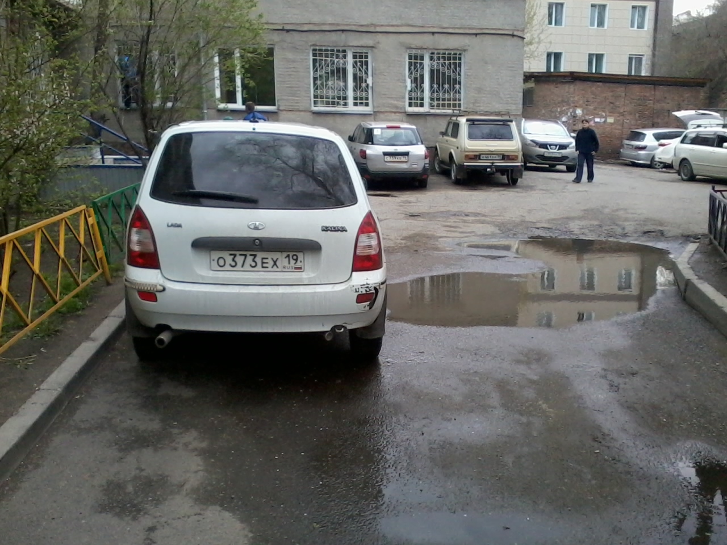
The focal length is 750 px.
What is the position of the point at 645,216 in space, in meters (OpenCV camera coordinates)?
(5.10, -1.02, 13.58)

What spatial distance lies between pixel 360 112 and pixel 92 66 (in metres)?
14.5

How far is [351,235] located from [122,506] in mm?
2157

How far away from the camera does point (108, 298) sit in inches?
276

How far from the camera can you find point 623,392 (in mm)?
5082

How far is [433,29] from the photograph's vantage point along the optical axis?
2195 centimetres

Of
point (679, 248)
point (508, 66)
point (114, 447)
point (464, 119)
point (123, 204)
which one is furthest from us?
point (508, 66)

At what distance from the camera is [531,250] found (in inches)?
413

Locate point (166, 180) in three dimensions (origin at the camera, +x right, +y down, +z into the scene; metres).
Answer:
(-1.29, -0.60, 4.90)

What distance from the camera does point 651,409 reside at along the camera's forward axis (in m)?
4.79

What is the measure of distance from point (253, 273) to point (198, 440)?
108 cm

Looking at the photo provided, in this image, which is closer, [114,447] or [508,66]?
[114,447]

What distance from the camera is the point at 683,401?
494 centimetres

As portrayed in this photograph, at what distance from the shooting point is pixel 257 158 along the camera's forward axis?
5.01m

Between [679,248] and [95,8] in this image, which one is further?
[95,8]

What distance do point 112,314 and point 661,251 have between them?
758cm

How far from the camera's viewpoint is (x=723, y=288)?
7480 millimetres

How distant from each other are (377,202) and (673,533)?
12799 mm

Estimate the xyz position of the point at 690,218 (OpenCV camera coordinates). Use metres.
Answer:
(5.79, -0.96, 13.28)

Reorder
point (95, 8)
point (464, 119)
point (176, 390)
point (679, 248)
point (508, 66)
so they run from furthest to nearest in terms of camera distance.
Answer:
point (508, 66), point (464, 119), point (95, 8), point (679, 248), point (176, 390)

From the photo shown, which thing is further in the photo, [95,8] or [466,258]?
[95,8]

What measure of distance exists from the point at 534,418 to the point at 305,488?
1.63 m

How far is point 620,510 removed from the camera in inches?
140
